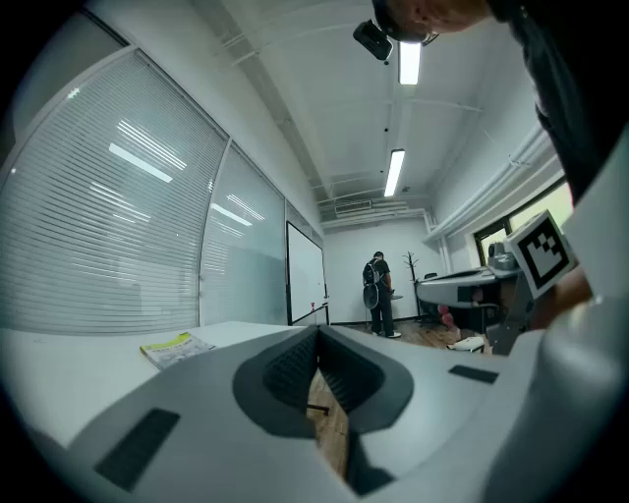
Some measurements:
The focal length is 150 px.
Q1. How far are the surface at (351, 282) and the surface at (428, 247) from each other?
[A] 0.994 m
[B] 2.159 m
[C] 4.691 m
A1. B

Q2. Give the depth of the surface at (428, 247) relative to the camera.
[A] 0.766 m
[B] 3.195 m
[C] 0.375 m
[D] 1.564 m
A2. B

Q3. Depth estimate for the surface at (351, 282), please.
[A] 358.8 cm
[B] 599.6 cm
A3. A

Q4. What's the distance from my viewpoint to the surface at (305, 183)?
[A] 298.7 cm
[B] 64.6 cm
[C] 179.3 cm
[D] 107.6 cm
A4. A

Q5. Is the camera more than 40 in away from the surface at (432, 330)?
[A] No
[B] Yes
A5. B

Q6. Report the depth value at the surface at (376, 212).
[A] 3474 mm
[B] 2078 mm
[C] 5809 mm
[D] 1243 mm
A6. A

